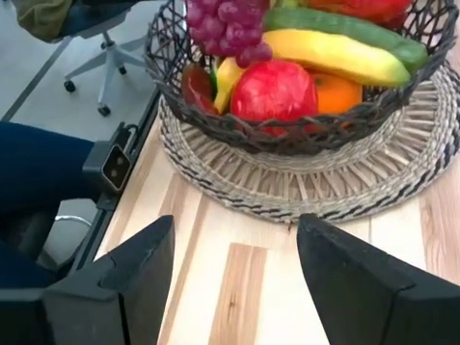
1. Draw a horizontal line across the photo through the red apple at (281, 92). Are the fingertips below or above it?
below
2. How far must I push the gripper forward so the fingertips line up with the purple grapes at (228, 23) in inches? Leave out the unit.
8.4
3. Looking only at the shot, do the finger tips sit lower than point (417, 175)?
yes
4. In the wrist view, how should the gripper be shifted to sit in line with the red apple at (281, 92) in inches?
2.1 right, then 1.2 up
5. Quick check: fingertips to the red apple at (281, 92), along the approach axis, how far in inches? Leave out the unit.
7.3
